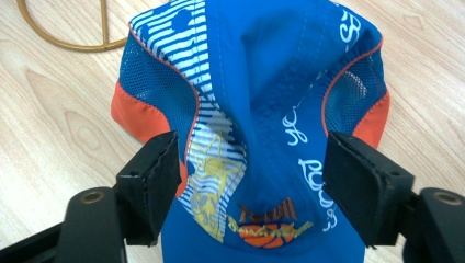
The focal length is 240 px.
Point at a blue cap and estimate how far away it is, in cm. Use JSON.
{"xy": [258, 110], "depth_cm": 12.3}
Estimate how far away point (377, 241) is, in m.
0.07
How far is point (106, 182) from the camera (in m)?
0.19
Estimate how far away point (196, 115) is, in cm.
13.3
